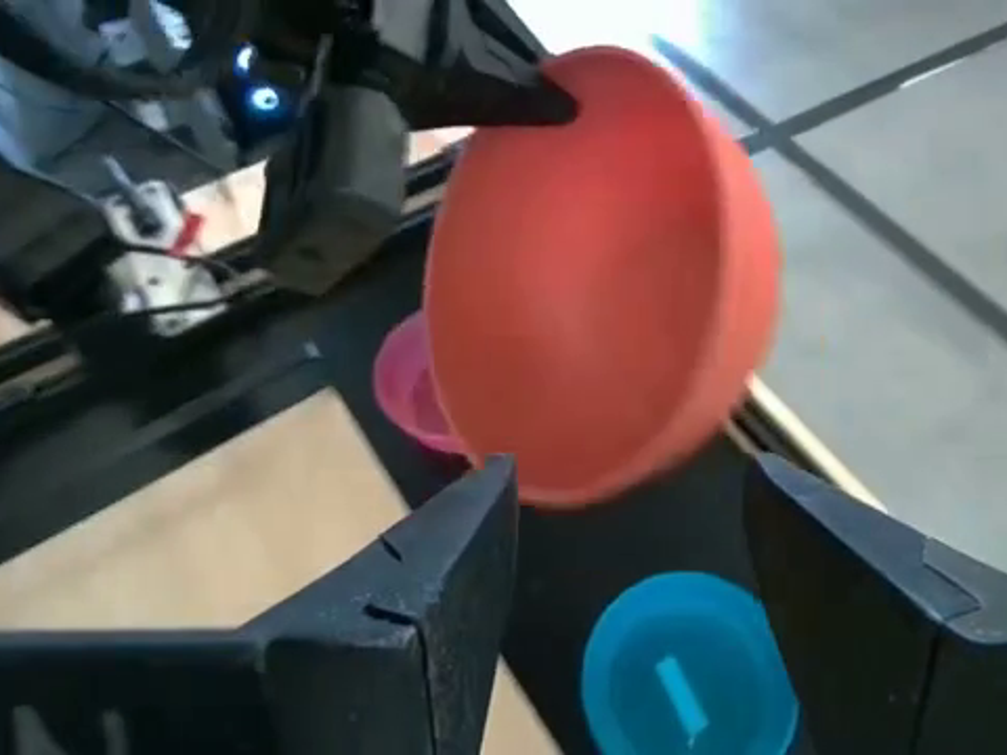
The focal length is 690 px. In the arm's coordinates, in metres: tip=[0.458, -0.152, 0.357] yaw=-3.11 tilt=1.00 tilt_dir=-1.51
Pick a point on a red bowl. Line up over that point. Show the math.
Red bowl: at (596, 273)
Going straight down, the gripper lands: below the image
Gap right in the image ≈ -0.011 m
Gap up in the image ≈ 0.155 m
Image right, in the arm's axes = (cos(yaw), sin(yaw)) = (cos(-3.11), sin(-3.11)) = (-1.000, -0.032)
Image up, in the arm's axes = (-sin(yaw), cos(yaw)) = (0.032, -1.000)
Move = gap right × image right + gap up × image up = -0.011 × (-1.000, -0.032) + 0.155 × (0.032, -1.000) = (0.016, -0.155) m
Goal = tip + move = (0.458, -0.152) + (0.016, -0.155) = (0.474, -0.307) m
Length of the move = √(0.016² + (-0.155)²) = 0.156 m
Already lined up (within 0.02 m)? 0.156 ≥ 0.02, so no
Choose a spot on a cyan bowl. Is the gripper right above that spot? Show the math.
Cyan bowl: at (680, 661)
Going straight down, the gripper lands: below the image
Gap right in the image ≈ 0.032 m
Gap up in the image ≈ 0.062 m
Image right, in the arm's axes = (cos(yaw), sin(yaw)) = (cos(-3.11), sin(-3.11)) = (-1.000, -0.032)
Image up, in the arm's axes = (-sin(yaw), cos(yaw)) = (0.032, -1.000)
Move = gap right × image right + gap up × image up = 0.032 × (-1.000, -0.032) + 0.062 × (0.032, -1.000) = (-0.030, -0.063) m
Goal = tip + move = (0.458, -0.152) + (-0.030, -0.063) = (0.428, -0.215) m
Length of the move = √((-0.030)² + (-0.063)²) = 0.070 m
Lined up (within 0.02 m)? 0.070 ≥ 0.02, so no
